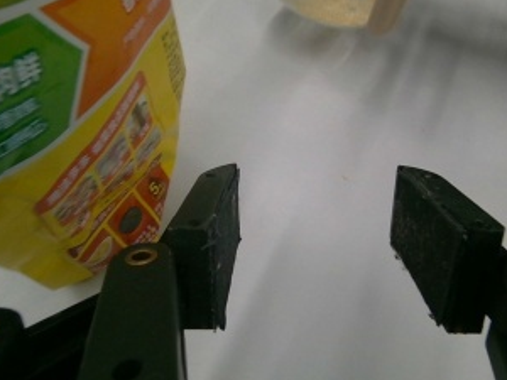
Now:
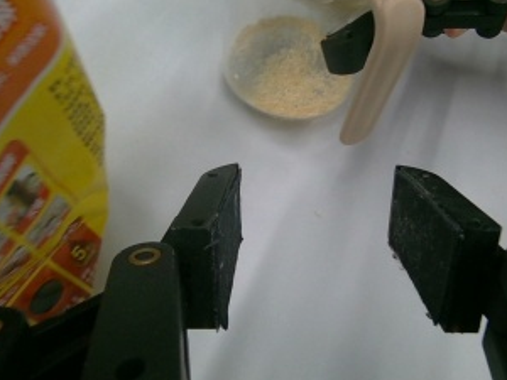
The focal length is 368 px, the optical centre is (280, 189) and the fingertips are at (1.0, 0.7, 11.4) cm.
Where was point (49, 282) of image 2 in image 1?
[133, 208]
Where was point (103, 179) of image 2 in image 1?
[177, 127]
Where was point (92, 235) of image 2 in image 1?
[164, 175]
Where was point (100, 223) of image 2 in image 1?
[170, 167]
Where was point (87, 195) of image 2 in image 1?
[167, 136]
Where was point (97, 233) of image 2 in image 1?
[167, 175]
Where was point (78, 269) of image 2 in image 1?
[153, 202]
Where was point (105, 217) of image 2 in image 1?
[173, 162]
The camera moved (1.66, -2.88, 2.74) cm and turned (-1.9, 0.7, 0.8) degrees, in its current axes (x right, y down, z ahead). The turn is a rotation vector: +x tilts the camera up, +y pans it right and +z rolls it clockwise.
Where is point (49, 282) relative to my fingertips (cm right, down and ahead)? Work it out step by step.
Match in image 1: (133, 208)
Lens distortion: small
With the camera's turn undone = (133, 208) rotated by (1.9, -0.7, -0.8) degrees = (128, 198)
Parallax in y = 198 - 282 = -84 px
Pixels from centre = 198 - 189 = 9 px
Depth = (focal length * move down - pixels from centre * move ahead) / parallax = (368 * (-2.88) - 9 * 2.74) / (-84) = (-1059.84 - 24.66) / (-84) = -1084.5 / (-84) = 12.9 cm
Right of the camera = (x - centre x) * depth / focal length = (49 - 280) * 12.9 / 368 = -8.1 cm
Down from the camera = (y - centre y) * depth / focal length = (282 - 189) * 12.9 / 368 = 3.3 cm
Offset = (right, down, depth) - fingertips = (-8.1, 3.3, 12.9) - (1.0, 0.7, 11.4) = (-9.1, 2.6, 1.5) cm
Would closing now pinch that exact spot? no
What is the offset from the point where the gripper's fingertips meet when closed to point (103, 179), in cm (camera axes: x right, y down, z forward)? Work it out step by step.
Match in image 1: (177, 127)
Lens distortion: small
With the camera's turn undone = (177, 127) rotated by (1.9, -0.7, -0.8) degrees = (171, 116)
Parallax in x = 171 - 103 = 68 px
Pixels from centre = 171 - 280 = -109 px
Depth = (focal length * move right - pixels from centre * move ahead) / parallax = (368 * 1.66 - (-109) * 2.74) / 68 = (610.88 - (-298.66)) / 68 = 909.54 / 68 = 13.4 cm
Right of the camera = (x - centre x) * depth / focal length = (103 - 280) * 13.4 / 368 = -6.4 cm
Down from the camera = (y - centre y) * depth / focal length = (179 - 189) * 13.4 / 368 = -0.4 cm
Offset = (right, down, depth) - fingertips = (-6.4, -0.4, 13.4) - (1.0, 0.7, 11.4) = (-7.4, -1.1, 2.0) cm
Would closing now pinch that exact spot? no
